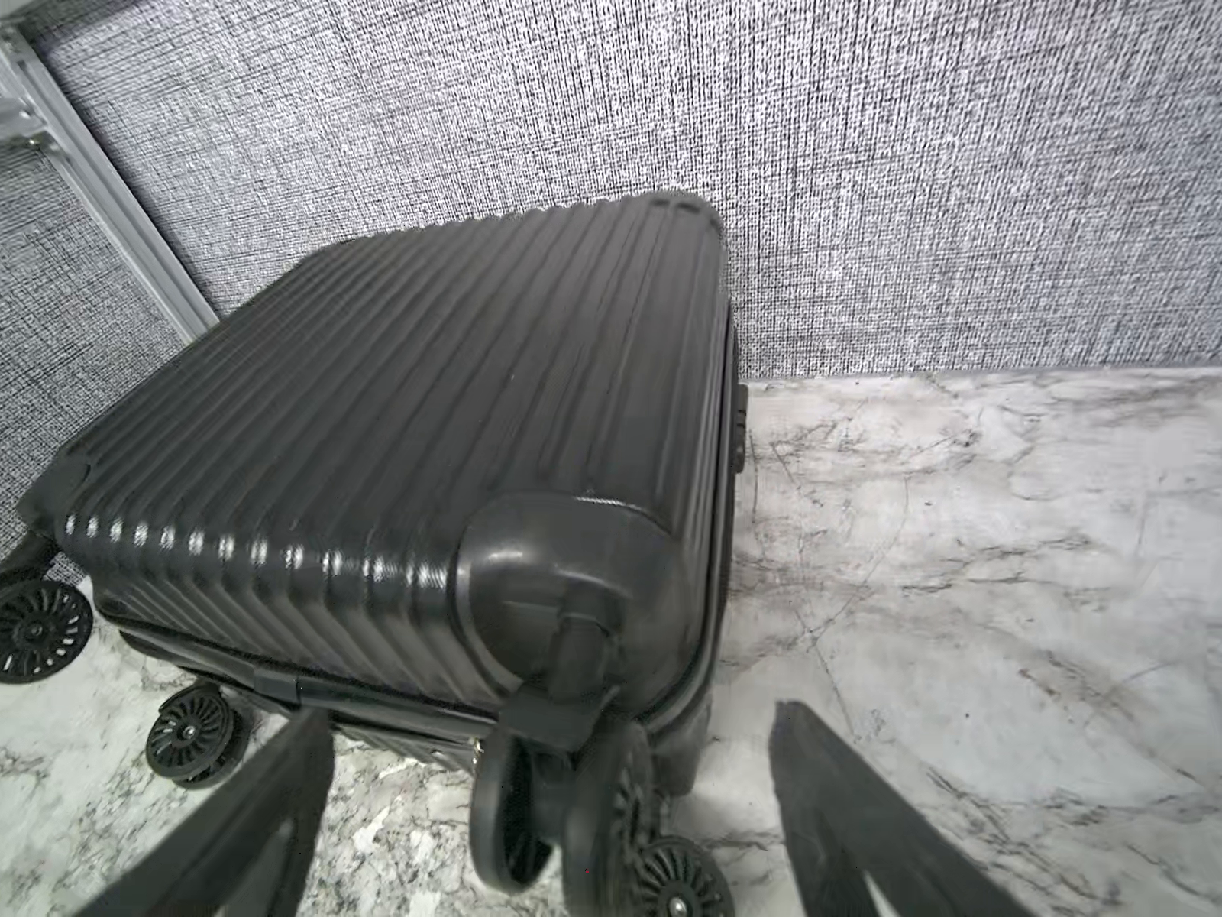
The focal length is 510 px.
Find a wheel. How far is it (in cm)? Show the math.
Position in the image: (24, 635)
Opposite edges: (22, 682), (30, 581)
Span in the image = sqrt((30 - 22)^2 + (682 - 581)^2) = 101 px
Physical span: about 5.3 cm
Depth = focal length * physical span / span in the image = 510 * 5.3 / 101 = 26.8 cm
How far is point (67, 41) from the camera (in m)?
0.582
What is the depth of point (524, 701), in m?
0.152
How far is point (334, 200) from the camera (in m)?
0.601
